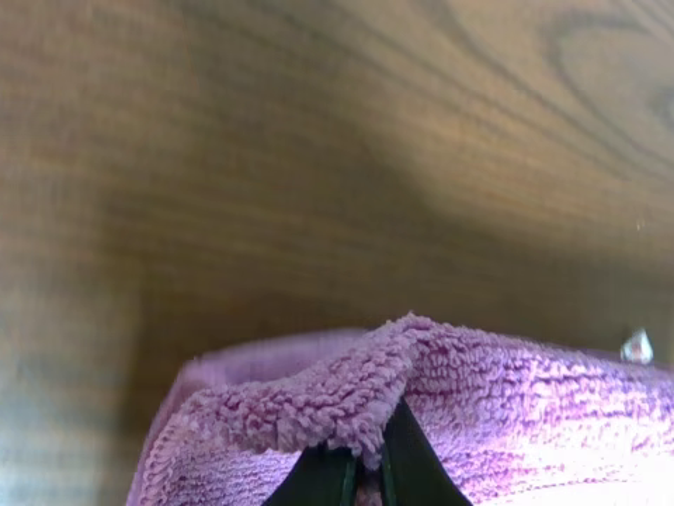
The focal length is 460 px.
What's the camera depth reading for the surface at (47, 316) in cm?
Around 13.0 cm.
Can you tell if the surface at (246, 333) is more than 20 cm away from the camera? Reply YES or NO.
NO
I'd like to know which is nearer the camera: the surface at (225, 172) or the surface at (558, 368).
That's the surface at (558, 368).
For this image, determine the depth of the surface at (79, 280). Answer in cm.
Maybe 13.4 cm.
